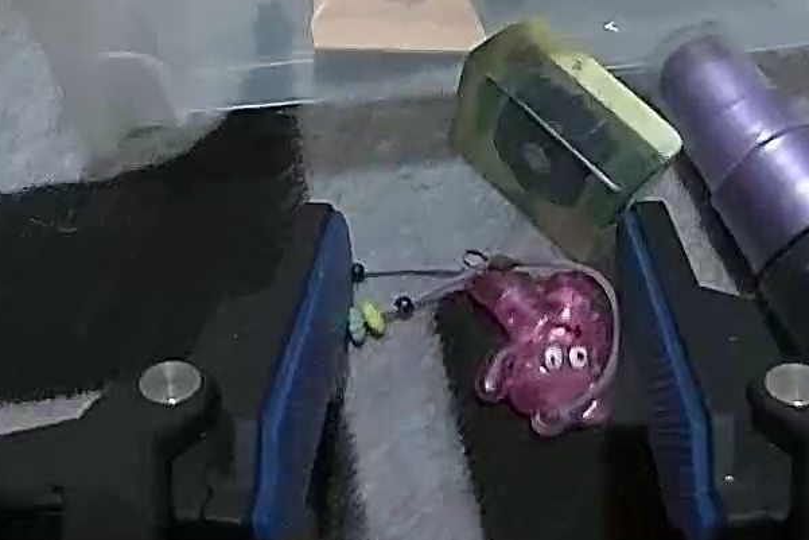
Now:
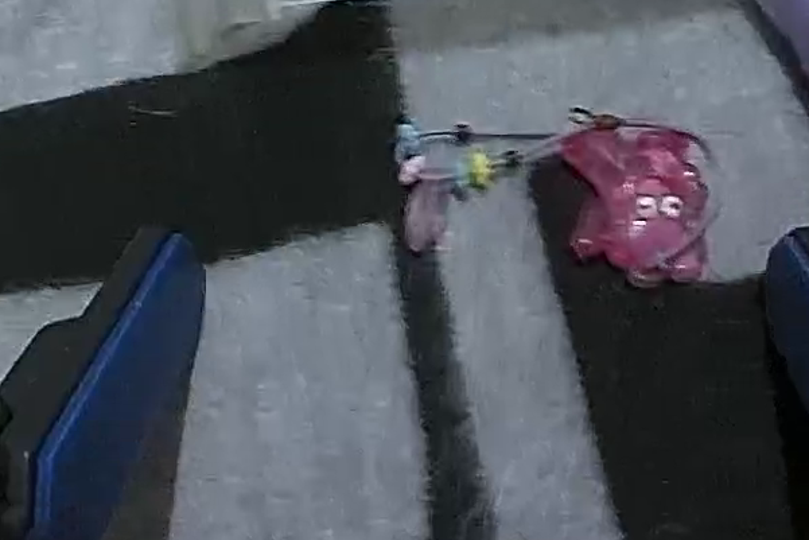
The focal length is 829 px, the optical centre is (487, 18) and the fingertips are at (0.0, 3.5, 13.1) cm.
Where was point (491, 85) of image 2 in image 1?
[403, 209]
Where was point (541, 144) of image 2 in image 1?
[449, 280]
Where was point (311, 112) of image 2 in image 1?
[213, 240]
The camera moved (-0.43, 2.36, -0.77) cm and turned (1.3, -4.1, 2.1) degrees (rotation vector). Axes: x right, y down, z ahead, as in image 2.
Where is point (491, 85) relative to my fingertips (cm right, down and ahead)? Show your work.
Match in image 1: (403, 209)
Lens distortion: small
Without the rotation = (403, 209) rotated by (-1.3, 4.1, -2.1) degrees = (470, 230)
Disparity in y = 230 - 85 = 145 px
Pixels from centre = 230 - 18 = 212 px
Depth = (focal length * move down - pixels from centre * move ahead) / disparity = (829 * 2.36 - 212 * (-0.77)) / 145 = (1956.44 - (-163.24)) / 145 = 2119.68 / 145 = 14.6 cm
Right of the camera = (x - centre x) * depth / focal length = (491 - 487) * 14.6 / 829 = 0.1 cm
Down from the camera = (y - centre y) * depth / focal length = (85 - 18) * 14.6 / 829 = 1.2 cm
From the fingertips = (right, down, depth) - fingertips = (0.1, 1.2, 14.6) - (0.0, 3.5, 13.1) = (0.1, -2.3, 1.5) cm
Between the fingers? no
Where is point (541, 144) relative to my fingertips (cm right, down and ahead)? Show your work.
Match in image 1: (449, 280)
Lens distortion: small
Without the rotation = (449, 280) rotated by (-1.3, 4.1, -2.1) degrees = (518, 301)
Disparity in y = 301 - 144 = 157 px
Pixels from centre = 301 - 18 = 283 px
Depth = (focal length * move down - pixels from centre * move ahead) / disparity = (829 * 2.36 - 283 * (-0.77)) / 157 = (1956.44 - (-217.91)) / 157 = 2174.35 / 157 = 13.8 cm
Right of the camera = (x - centre x) * depth / focal length = (541 - 487) * 13.8 / 829 = 0.9 cm
Down from the camera = (y - centre y) * depth / focal length = (144 - 18) * 13.8 / 829 = 2.1 cm
From the fingertips = (right, down, depth) - fingertips = (0.9, 2.1, 13.8) - (0.0, 3.5, 13.1) = (0.9, -1.4, 0.7) cm
Between the fingers? maybe
